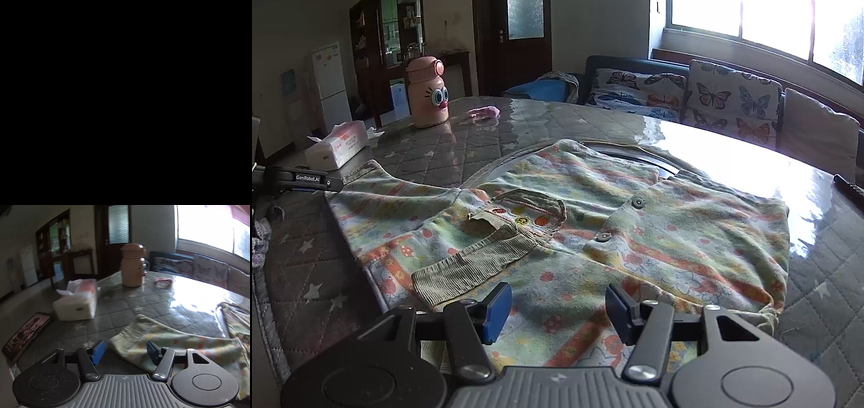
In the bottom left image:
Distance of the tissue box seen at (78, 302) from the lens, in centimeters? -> Close to 22.6 cm.
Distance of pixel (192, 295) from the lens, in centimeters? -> Close to 35.1 cm.
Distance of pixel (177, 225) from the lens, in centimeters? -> Close to 179.9 cm.
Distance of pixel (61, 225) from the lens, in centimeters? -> Close to 220.4 cm.
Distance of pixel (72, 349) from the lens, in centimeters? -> Close to 18.3 cm.
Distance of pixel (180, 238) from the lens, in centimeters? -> Close to 194.5 cm.
